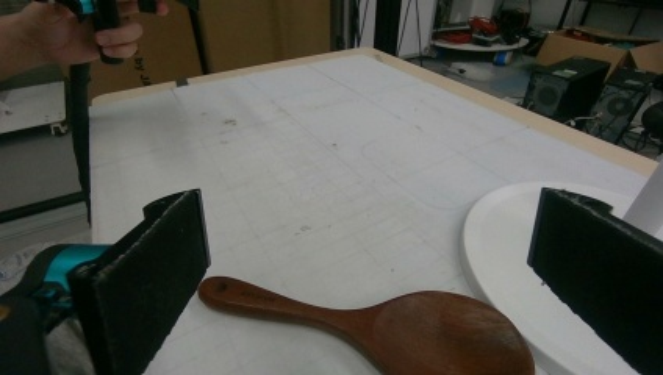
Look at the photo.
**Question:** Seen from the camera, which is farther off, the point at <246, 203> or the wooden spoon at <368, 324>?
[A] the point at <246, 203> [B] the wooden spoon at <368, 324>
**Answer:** A

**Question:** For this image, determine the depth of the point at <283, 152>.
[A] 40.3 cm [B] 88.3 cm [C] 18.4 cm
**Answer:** A

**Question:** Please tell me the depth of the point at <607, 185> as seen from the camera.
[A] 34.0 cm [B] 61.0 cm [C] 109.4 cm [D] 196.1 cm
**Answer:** A

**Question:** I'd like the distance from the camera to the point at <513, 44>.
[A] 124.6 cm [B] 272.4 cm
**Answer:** B

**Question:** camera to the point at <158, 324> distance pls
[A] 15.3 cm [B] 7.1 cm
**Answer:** B

